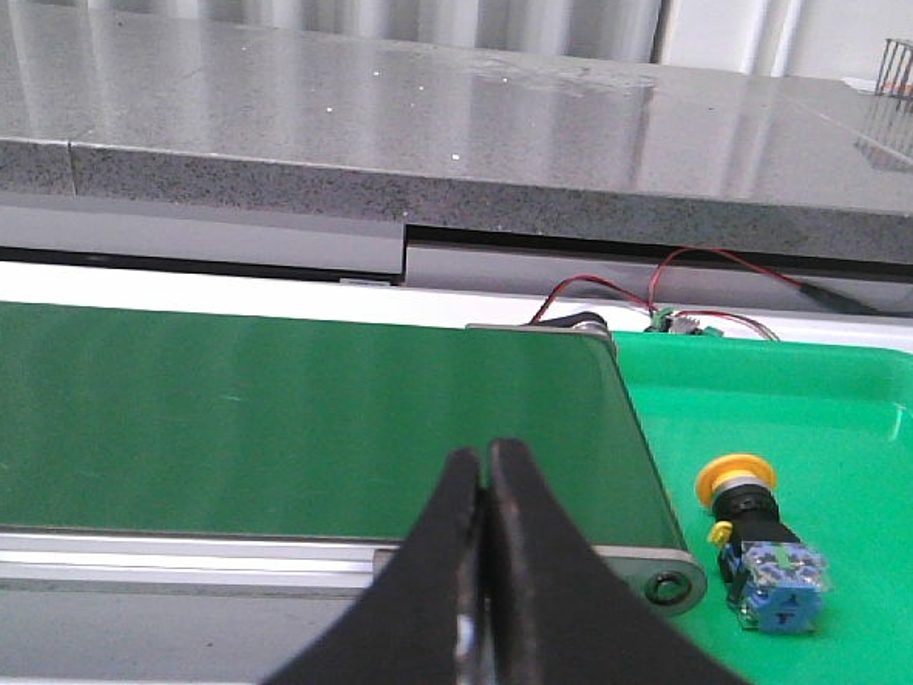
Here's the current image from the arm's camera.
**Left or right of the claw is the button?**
Right, judging by the image.

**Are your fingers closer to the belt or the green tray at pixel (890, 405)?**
That's the belt.

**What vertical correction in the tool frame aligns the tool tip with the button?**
Roughly 14.0 cm down.

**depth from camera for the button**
The depth is 32.4 cm.

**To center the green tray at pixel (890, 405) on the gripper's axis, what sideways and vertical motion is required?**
It's 25.0 cm right and 16.2 cm down in the gripper's frame.

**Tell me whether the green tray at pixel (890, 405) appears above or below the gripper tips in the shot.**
The green tray at pixel (890, 405) appears above the gripper tips in the shot.

